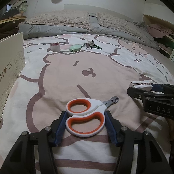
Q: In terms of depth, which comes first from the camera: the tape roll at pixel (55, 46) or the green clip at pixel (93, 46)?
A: The tape roll.
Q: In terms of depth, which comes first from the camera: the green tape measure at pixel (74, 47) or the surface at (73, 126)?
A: The surface at (73, 126).
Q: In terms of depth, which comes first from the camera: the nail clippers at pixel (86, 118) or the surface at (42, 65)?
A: The nail clippers at pixel (86, 118).
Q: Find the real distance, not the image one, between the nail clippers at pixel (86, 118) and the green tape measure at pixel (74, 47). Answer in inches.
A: Roughly 11.0 in.
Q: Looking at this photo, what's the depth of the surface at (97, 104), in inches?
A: Roughly 4.8 in.
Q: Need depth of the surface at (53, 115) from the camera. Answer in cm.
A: Roughly 10.6 cm.
